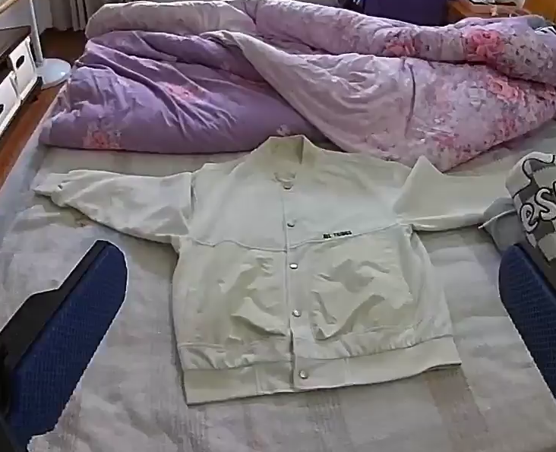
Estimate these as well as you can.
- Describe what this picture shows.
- A pale button-front jacket lies spread out on a bed in front of a rumpled purple and pink floral quilt, with gripper jaws at both sides of the view.
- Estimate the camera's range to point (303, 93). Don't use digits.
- One thousand two hundred thirty-three millimetres.
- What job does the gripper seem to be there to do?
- It seems to be there to fold the jacket laid out on the bed.
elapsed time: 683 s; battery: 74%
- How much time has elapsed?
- 683 seconds
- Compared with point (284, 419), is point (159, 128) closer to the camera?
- No.
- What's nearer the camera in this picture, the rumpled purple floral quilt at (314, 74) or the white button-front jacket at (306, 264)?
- The white button-front jacket.
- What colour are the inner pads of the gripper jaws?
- The pads on the gripper jaws are dark blue.
